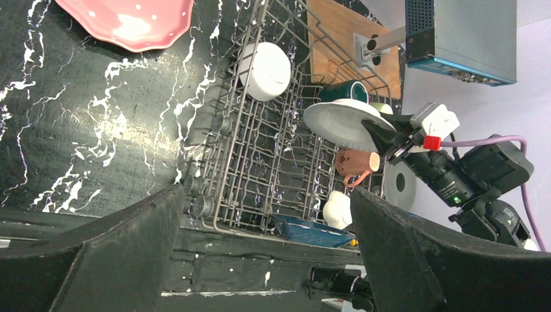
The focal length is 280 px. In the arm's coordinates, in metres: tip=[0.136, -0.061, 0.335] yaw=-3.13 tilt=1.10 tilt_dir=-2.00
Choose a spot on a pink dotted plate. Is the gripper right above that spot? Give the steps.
Pink dotted plate: at (142, 25)
Going straight down, the gripper lands at: (119, 181)
Offset right in the image ≈ 0.020 m
Offset up in the image ≈ 0.231 m
Image right, in the arm's axes = (cos(yaw), sin(yaw)) = (cos(-3.13), sin(-3.13)) = (-1.000, -0.012)
Image up, in the arm's axes = (-sin(yaw), cos(yaw)) = (0.012, -1.000)
Move = offset right × image right + offset up × image up = 0.020 × (-1.000, -0.012) + 0.231 × (0.012, -1.000) = (-0.017, -0.231) m
Target = tip + move = (0.136, -0.061) + (-0.017, -0.231) = (0.119, -0.292) m
Distance to move = √((-0.017)² + (-0.231)²) = 0.232 m
Lined up (within 0.02 m)? 0.232 ≥ 0.02, so no
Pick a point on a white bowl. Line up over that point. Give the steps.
White bowl: at (270, 68)
Going straight down, the gripper lands at: (119, 181)
Offset right in the image ≈ 0.220 m
Offset up in the image ≈ 0.198 m
Image right, in the arm's axes = (cos(yaw), sin(yaw)) = (cos(-3.13), sin(-3.13)) = (-1.000, -0.012)
Image up, in the arm's axes = (-sin(yaw), cos(yaw)) = (0.012, -1.000)
Move = offset right × image right + offset up × image up = 0.220 × (-1.000, -0.012) + 0.198 × (0.012, -1.000) = (-0.218, -0.201) m
Target = tip + move = (0.136, -0.061) + (-0.218, -0.201) = (-0.082, -0.262) m
Distance to move = √((-0.218)² + (-0.201)²) = 0.297 m
Already lined up (within 0.02 m)? 0.297 ≥ 0.02, so no
